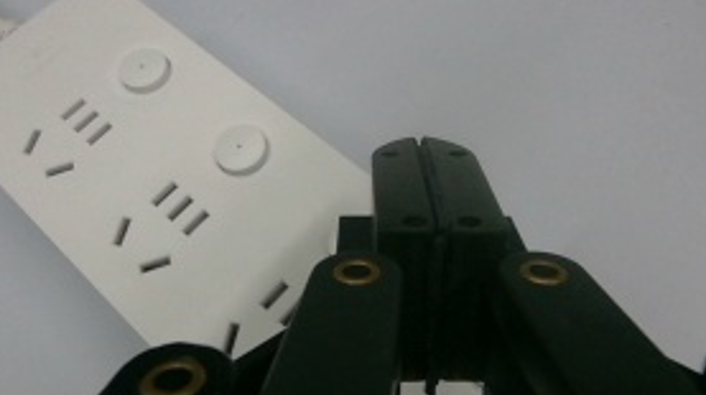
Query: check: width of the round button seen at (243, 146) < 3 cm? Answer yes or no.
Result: Yes
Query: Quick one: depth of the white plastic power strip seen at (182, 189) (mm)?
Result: About 148 mm
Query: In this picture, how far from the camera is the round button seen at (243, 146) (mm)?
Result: About 150 mm
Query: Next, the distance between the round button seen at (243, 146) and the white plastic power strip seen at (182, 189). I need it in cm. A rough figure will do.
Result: About 2 cm
